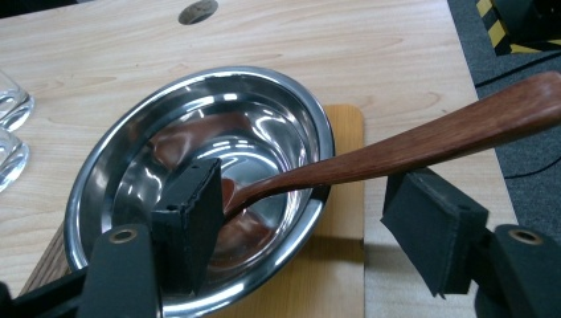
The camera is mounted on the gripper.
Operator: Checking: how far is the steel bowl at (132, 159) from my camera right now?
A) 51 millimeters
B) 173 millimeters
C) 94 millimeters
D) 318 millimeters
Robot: B)
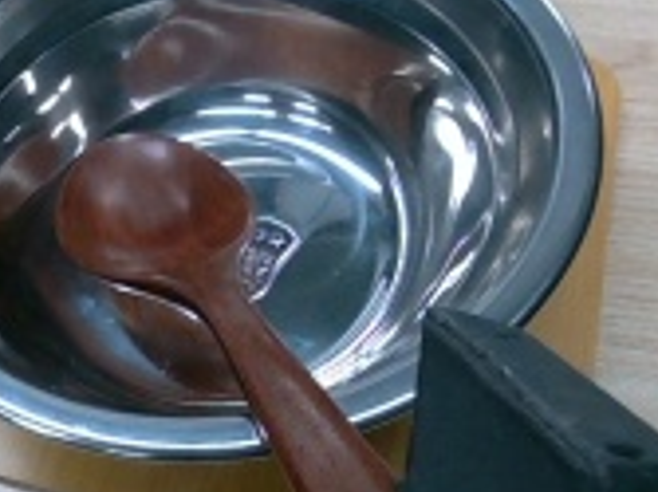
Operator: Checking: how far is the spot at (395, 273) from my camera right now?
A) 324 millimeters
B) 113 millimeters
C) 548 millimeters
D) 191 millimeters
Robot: D)
